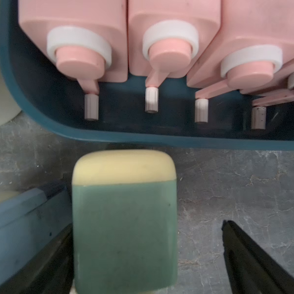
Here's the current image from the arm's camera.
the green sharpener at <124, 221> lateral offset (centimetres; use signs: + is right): -1.3
